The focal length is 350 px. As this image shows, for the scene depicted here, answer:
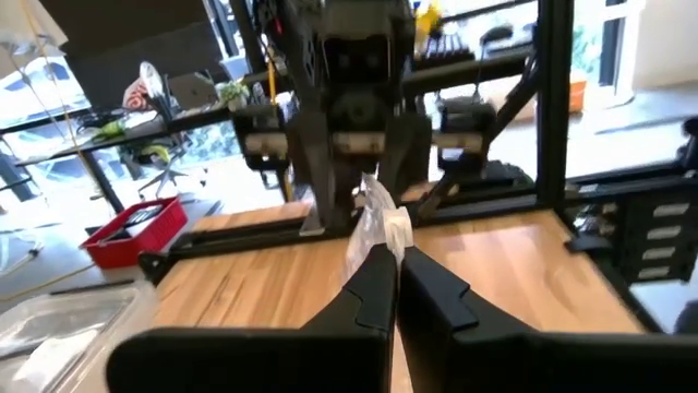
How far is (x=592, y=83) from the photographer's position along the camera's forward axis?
9.457ft

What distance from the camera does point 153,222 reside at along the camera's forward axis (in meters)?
2.339

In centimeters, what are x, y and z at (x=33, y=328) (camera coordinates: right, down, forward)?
(-33.3, 13.4, 36.5)

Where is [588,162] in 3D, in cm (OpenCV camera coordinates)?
(138.2, -22.1, 204.5)

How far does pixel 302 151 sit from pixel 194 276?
53.6 cm

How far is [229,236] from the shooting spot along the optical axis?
75.8 cm

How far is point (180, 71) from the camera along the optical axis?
3051mm

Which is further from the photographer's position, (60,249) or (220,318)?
(60,249)

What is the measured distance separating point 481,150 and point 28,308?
0.498 meters

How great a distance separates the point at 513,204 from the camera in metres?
0.605

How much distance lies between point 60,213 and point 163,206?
159.3 cm

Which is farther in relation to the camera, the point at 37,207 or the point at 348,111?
the point at 37,207

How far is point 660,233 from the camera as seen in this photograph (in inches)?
22.49

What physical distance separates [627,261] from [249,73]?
37.94 inches

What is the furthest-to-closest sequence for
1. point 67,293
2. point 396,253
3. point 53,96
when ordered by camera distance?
point 53,96
point 67,293
point 396,253

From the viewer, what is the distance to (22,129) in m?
3.252

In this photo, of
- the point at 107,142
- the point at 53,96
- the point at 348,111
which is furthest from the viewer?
the point at 53,96

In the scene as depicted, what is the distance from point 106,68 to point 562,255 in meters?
3.761

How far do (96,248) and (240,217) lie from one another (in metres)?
1.952

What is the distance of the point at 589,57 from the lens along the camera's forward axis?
2795 millimetres

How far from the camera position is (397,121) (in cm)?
22.7

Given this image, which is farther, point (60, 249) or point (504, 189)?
point (60, 249)

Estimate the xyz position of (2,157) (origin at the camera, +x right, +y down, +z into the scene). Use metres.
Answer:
(-3.338, -0.402, 3.341)
